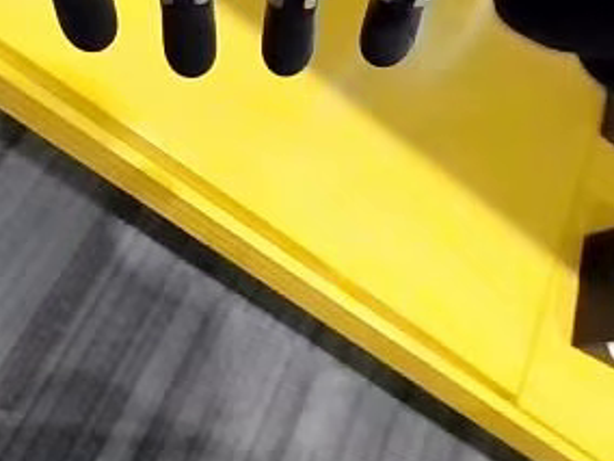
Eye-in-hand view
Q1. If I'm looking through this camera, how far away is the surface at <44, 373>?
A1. ~50.7 cm

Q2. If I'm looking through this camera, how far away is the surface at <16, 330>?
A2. ~50.5 cm

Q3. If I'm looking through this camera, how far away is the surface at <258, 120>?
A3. ~40.2 cm

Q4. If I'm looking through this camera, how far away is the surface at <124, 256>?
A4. ~54.7 cm

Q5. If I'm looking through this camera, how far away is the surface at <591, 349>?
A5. ~47.1 cm

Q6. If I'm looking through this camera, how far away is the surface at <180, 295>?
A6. ~56.0 cm

